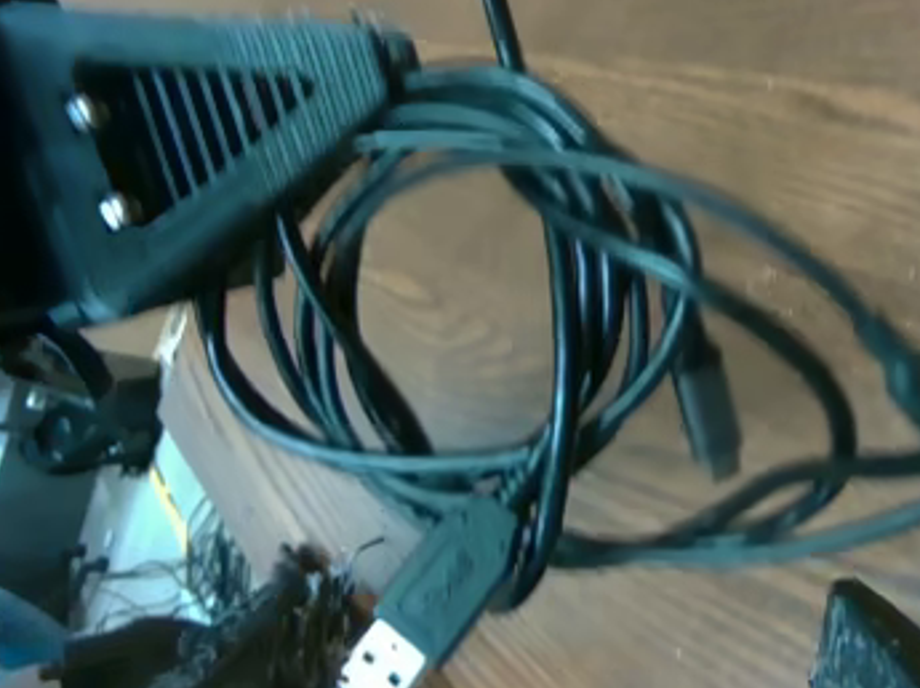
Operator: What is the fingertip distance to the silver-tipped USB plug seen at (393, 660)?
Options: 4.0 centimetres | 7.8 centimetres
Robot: 7.8 centimetres
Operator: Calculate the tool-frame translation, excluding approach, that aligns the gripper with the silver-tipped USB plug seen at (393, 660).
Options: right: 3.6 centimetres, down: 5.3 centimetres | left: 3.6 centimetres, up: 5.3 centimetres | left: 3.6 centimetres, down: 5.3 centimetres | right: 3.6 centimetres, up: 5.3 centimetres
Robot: left: 3.6 centimetres, down: 5.3 centimetres
